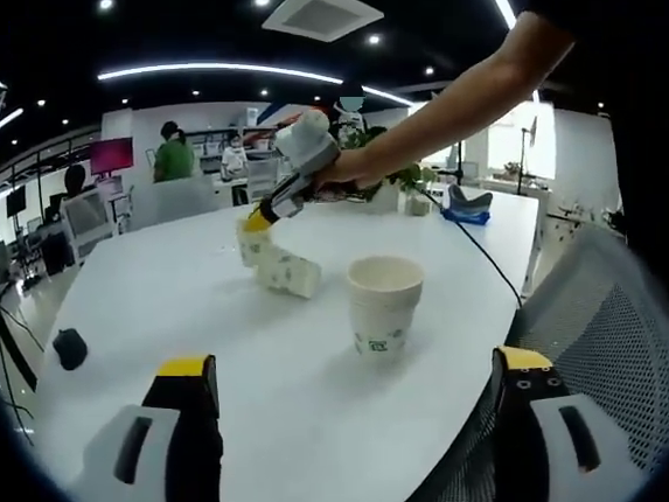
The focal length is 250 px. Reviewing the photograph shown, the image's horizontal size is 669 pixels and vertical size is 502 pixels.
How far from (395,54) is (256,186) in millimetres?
3305

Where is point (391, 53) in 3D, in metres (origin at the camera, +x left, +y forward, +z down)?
(-0.924, 3.156, -3.413)

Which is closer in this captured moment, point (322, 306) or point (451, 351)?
point (451, 351)

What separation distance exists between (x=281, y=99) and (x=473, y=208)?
6179mm

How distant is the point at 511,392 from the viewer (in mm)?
59

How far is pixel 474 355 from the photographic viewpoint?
234 mm

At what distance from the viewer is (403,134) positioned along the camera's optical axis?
29.7 centimetres

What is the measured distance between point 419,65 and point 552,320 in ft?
16.914

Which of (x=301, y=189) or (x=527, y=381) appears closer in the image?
(x=527, y=381)

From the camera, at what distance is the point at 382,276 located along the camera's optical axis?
25.7 centimetres

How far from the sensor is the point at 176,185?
979 millimetres

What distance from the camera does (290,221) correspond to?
0.850 m

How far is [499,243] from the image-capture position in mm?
567

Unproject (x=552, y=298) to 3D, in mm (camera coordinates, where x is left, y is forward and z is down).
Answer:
(-298, 235, 71)

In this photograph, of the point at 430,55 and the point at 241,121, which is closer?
the point at 430,55

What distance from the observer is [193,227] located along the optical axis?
84.3cm

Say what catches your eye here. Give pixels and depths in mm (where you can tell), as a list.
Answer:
- white table (125, 299)
- upright paper cup (383, 306): 199 mm

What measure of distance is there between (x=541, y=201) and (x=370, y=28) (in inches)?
134.42
